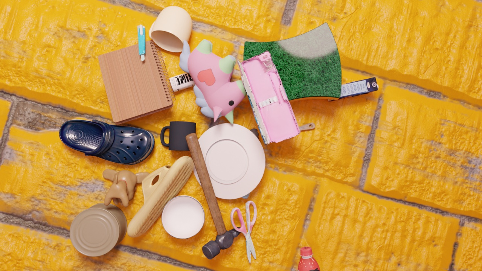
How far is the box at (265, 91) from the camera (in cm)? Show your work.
Opposite edges: (253, 56), (283, 140)
Physical size ~ 22.1 cm
Apparent size = sqrt((283 - 253)**2 + (140 - 56)**2) = 89 px
Focal length ~ 350 px
Distance = focal length * physical size / apparent size = 350 * 22.1 / 89 = 86.9 cm
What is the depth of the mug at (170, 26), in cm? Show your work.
Opposite edges: (184, 9), (160, 47)
Physical size ~ 12.3 cm
Apparent size = sqrt((184 - 160)**2 + (47 - 9)**2) = 45 px
Distance = focal length * physical size / apparent size = 350 * 12.3 / 45 = 95.7 cm
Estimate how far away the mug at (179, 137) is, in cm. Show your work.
Opposite edges: (160, 132), (195, 132)
Physical size ~ 9.6 cm
Apparent size = 195 - 160 = 35 px
Distance = focal length * physical size / apparent size = 350 * 9.6 / 35 = 96.0 cm
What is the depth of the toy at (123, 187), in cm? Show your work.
Opposite edges: (102, 174), (149, 174)
Physical size ~ 12.3 cm
Apparent size = 149 - 102 = 47 px
Distance = focal length * physical size / apparent size = 350 * 12.3 / 47 = 91.6 cm
